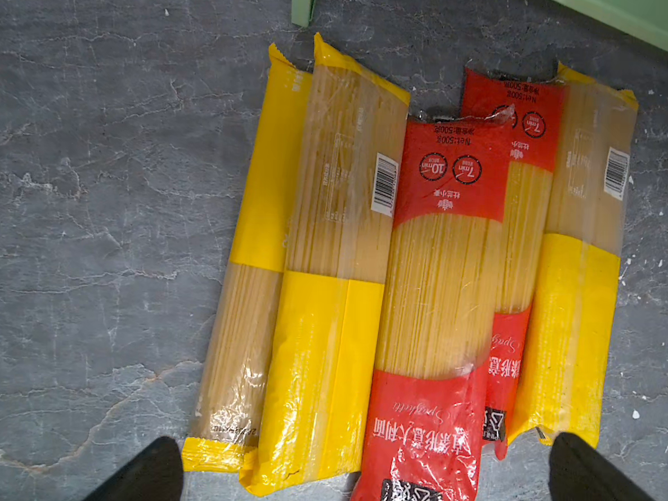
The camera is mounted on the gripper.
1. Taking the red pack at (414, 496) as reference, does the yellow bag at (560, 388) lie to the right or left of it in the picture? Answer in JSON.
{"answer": "right"}
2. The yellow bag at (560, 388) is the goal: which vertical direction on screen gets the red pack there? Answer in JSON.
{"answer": "up"}
